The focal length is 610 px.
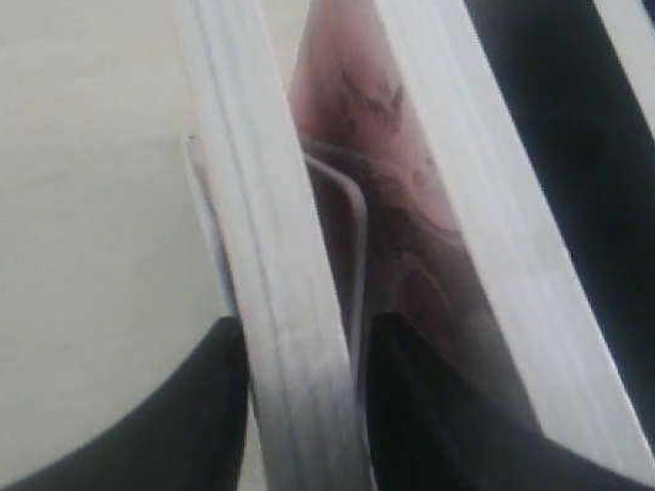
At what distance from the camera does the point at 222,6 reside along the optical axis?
0.363ft

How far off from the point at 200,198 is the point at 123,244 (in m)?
0.045

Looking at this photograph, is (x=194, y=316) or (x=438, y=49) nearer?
(x=438, y=49)

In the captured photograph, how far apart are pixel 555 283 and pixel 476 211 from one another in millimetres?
18

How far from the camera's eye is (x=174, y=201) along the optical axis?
0.310 m

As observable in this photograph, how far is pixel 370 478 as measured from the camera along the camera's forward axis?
0.319ft

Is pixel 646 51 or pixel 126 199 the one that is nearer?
pixel 646 51

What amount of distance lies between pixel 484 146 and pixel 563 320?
33 mm

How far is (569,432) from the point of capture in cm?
9.8

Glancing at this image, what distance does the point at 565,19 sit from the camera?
142 millimetres

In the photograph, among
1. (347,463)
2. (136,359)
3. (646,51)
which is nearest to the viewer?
(347,463)

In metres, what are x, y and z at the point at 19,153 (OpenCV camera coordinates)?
(-0.155, -0.046, 0.302)

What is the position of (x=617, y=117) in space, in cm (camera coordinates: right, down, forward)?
(6.2, -2.7, 13.2)

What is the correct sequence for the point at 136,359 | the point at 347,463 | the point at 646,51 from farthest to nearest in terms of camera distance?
the point at 136,359 → the point at 646,51 → the point at 347,463

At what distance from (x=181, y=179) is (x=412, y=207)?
8.38 inches

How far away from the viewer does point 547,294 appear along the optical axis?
10.4cm

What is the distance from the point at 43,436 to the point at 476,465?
0.867ft

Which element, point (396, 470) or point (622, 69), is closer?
point (396, 470)

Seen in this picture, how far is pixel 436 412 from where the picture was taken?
0.268 feet

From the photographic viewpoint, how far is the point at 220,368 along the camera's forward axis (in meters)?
0.093

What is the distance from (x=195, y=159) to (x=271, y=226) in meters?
0.226

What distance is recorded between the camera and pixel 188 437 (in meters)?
0.073

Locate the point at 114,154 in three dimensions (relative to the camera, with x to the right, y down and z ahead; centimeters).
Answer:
(-11.0, -4.7, 30.9)
